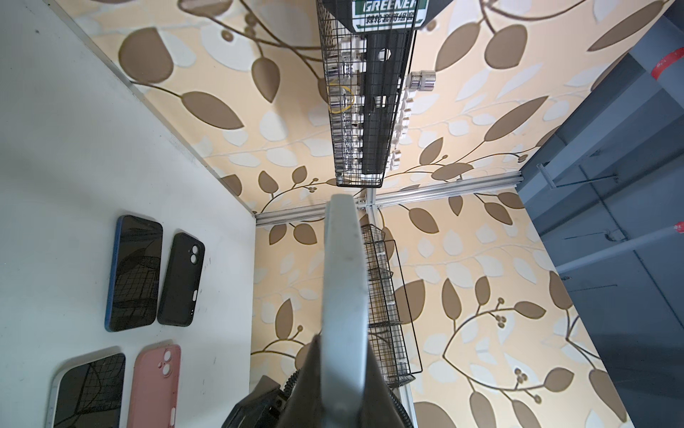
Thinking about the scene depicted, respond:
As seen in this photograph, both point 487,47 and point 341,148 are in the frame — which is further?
point 487,47

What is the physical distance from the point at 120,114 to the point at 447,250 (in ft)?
2.771

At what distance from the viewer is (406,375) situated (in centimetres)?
61.2

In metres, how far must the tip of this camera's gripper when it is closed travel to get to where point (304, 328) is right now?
0.706

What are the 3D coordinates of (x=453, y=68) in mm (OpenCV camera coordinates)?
(221, -269, 470)

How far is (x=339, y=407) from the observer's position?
6.1 cm

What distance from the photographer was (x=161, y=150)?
43.7 cm

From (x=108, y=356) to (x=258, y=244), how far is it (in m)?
0.570

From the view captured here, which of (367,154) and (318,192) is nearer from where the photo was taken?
(367,154)

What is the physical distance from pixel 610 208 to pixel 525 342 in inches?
110.21

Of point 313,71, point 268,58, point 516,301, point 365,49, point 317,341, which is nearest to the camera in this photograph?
point 317,341

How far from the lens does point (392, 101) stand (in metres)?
0.313

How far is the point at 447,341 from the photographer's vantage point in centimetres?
67.5

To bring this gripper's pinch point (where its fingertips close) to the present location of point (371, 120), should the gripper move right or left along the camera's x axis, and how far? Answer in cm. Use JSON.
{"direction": "right", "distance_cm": 4.3}

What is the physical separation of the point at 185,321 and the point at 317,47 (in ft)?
1.659

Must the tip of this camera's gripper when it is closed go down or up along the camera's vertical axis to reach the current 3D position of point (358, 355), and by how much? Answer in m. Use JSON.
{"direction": "up", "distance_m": 0.017}

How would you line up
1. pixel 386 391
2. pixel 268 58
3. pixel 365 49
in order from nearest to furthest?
pixel 386 391
pixel 365 49
pixel 268 58

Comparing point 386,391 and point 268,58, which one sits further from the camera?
point 268,58

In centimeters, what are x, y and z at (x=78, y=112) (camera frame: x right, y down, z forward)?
(-33.9, -12.2, 30.6)

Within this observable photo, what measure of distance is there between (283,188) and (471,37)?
1.871 ft

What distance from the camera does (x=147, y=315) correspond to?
1.160 feet

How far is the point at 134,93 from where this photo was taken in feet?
1.359

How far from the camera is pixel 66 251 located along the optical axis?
0.272 meters

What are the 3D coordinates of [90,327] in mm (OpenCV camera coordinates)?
(-300, 127, 284)

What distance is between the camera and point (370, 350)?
8.1 cm

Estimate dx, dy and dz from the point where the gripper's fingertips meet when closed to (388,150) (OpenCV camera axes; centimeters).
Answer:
(7.8, -14.8, 29.4)

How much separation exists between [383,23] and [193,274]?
49.6 centimetres
